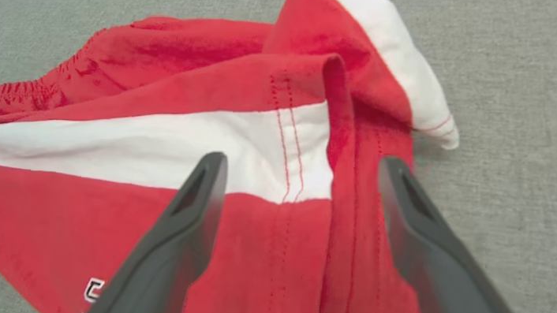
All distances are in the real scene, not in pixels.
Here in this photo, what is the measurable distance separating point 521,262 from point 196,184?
133 mm

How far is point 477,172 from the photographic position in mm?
168

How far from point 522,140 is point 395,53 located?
0.079 metres

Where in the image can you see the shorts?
[246,140]

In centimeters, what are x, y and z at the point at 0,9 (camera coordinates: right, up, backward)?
(-26.5, 14.0, -37.5)

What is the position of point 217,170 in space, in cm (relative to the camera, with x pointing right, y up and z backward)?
(-1.5, -0.3, -9.8)

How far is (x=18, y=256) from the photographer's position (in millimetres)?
196

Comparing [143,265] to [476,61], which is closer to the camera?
[143,265]

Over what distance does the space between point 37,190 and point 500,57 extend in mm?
244

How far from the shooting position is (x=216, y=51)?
0.669 feet

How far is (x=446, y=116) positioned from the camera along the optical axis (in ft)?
0.511

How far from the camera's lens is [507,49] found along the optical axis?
0.197 metres

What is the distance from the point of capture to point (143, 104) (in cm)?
18.1

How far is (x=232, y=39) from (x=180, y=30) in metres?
0.034

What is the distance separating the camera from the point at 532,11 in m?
0.206

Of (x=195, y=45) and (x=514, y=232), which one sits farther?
(x=195, y=45)

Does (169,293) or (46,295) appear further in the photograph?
(46,295)

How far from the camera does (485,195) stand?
163 mm
